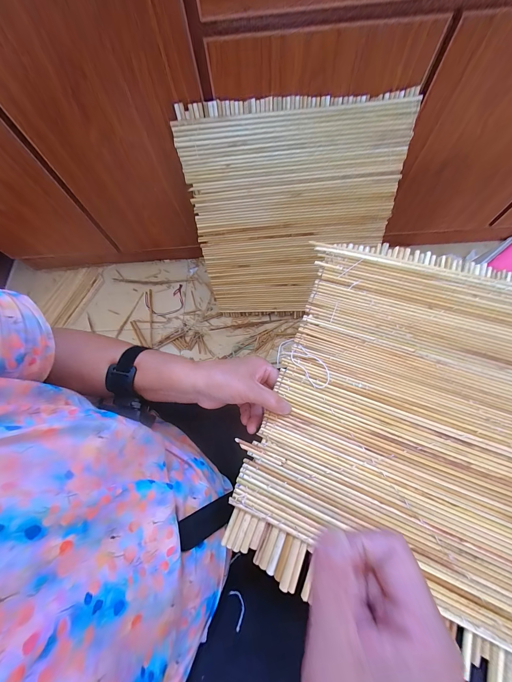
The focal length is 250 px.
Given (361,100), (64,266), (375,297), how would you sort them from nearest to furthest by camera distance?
(375,297) → (361,100) → (64,266)

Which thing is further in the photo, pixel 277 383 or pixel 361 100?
pixel 361 100

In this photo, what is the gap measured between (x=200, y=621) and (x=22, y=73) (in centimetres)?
81.0

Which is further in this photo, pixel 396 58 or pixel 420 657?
pixel 396 58

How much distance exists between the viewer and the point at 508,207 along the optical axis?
0.72 m

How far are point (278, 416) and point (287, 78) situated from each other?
0.57m

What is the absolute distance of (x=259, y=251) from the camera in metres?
0.65

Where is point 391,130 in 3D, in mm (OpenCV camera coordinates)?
(264, -409, 487)

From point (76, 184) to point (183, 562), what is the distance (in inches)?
31.28

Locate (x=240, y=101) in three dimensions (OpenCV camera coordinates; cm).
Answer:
(-2.8, -43.7, 45.6)

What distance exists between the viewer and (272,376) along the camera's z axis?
1.033ft

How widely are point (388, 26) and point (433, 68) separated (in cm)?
11.8

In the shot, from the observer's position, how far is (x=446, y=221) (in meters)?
0.73

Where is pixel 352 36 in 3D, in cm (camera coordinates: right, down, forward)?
(15.3, -48.5, 39.9)

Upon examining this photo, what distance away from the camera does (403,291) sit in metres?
0.33

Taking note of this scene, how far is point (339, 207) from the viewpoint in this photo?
0.58m

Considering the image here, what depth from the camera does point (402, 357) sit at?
0.977 ft

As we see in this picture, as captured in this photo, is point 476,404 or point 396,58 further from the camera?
point 396,58

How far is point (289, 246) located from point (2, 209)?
2.442 feet

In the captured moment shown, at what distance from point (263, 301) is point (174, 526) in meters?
0.61

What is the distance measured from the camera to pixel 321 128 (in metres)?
0.48

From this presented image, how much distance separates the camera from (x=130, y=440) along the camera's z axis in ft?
0.83

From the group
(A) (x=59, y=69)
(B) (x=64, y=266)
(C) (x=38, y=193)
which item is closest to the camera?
(A) (x=59, y=69)
